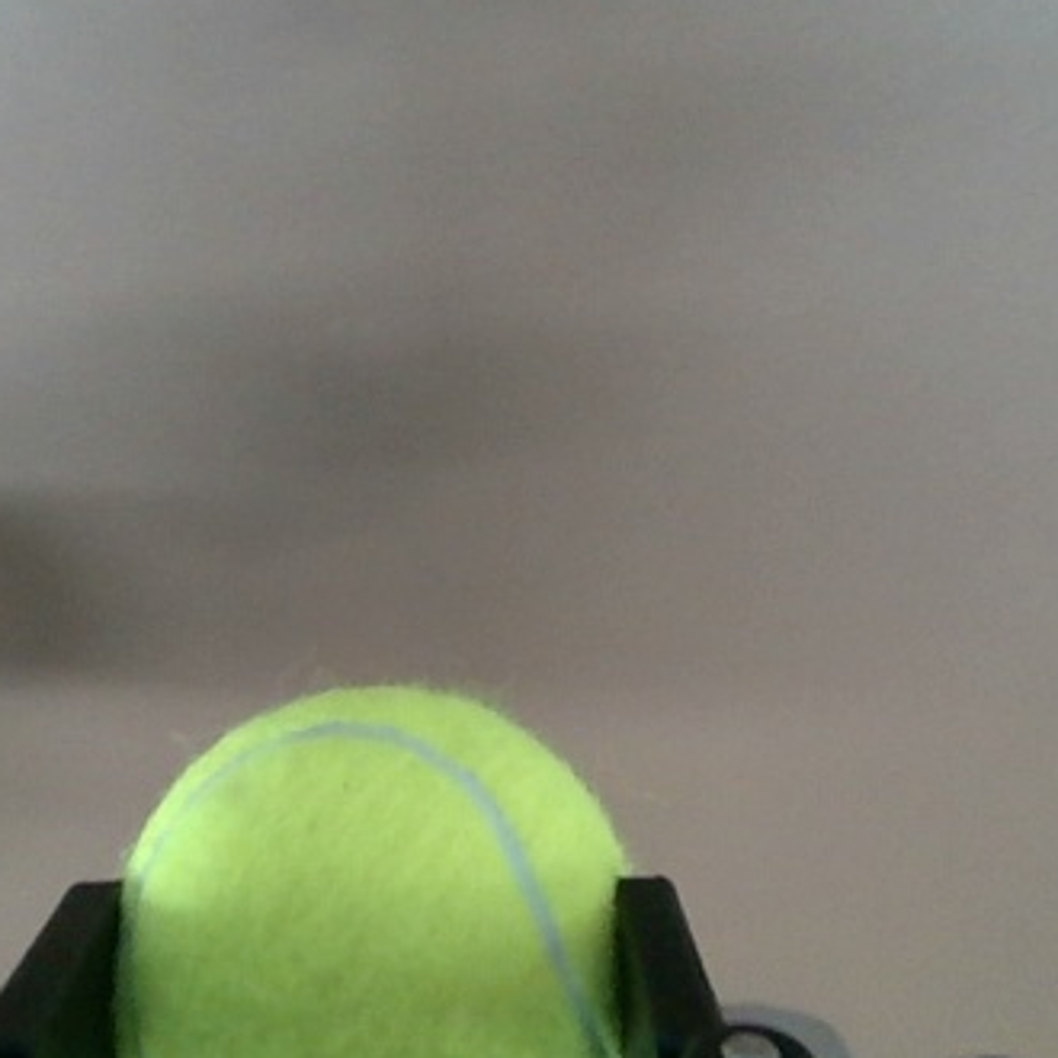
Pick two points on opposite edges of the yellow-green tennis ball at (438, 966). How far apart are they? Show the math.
Physical span ≈ 5.5 cm
Edge pixels: (121, 957), (615, 972)
Span in pixels = √((615 - 121)² + (972 - 957)²) = 494 px
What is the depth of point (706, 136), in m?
0.327
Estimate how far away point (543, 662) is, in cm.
41.4
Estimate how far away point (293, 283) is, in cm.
37.6
